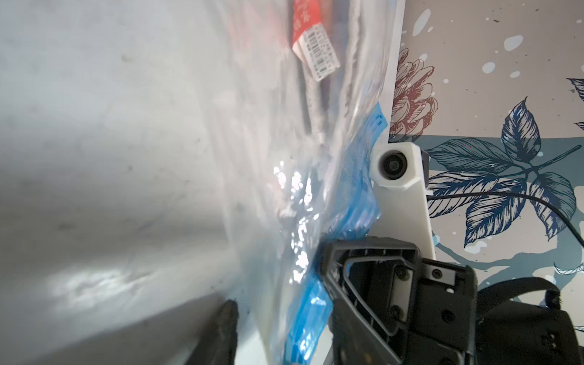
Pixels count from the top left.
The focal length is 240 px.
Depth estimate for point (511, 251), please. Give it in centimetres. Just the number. 56.0
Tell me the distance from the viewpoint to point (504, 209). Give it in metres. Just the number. 0.561
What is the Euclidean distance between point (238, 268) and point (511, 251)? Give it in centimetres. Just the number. 70.0
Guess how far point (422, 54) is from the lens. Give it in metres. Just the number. 0.636
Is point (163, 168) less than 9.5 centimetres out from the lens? Yes.
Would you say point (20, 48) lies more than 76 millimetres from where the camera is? No.
